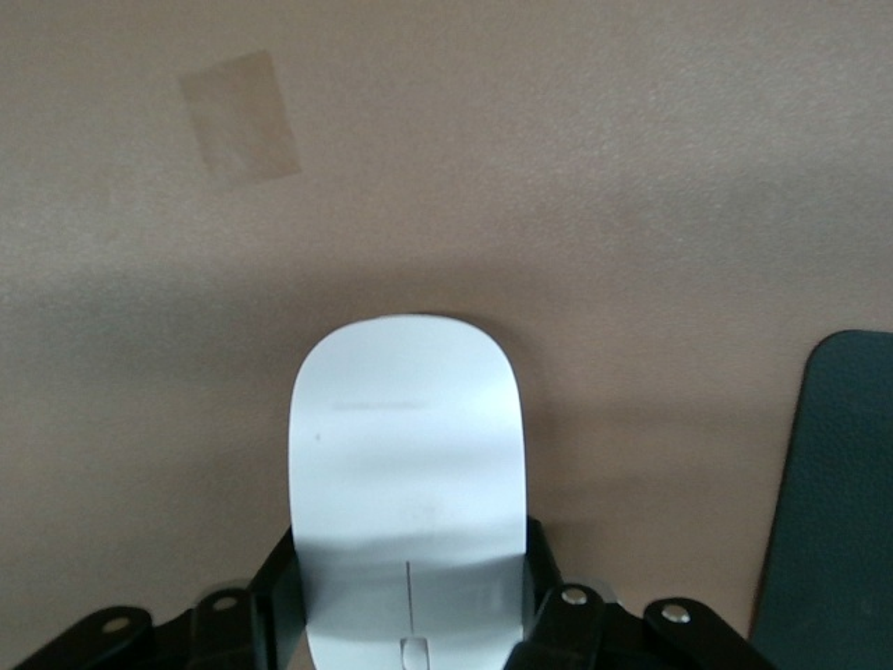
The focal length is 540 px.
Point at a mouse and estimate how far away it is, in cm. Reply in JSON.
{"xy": [408, 485], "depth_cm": 13.5}
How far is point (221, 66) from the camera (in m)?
0.131
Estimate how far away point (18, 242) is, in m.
0.140
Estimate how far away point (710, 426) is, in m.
0.147
